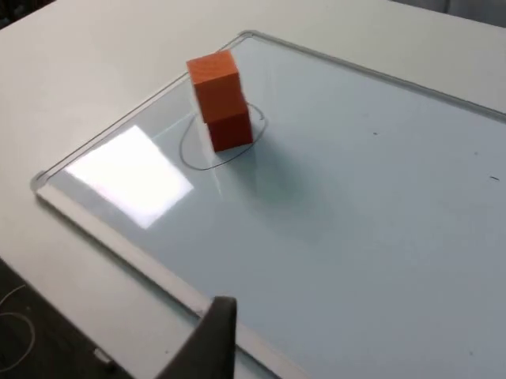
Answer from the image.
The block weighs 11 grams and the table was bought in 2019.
[request] Figure out the length of the orange cube located at (214, 79).
[reply] That's around 10.8 cm.
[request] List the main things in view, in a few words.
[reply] orange block, whiteboard, drawn circle, white table, dark gripper tip
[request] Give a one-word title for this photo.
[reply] Whiteboard
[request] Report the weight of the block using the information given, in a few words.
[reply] 11 grams
[request] Camera distance of the orange cube located at (214, 79)?
[reply] Approximately 49.5 cm.
[request] Quick one: is the orange cube located at (214, 79) under 3 cm wide? Reply YES or NO.
[reply] NO
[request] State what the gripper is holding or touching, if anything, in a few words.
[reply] nothing visible
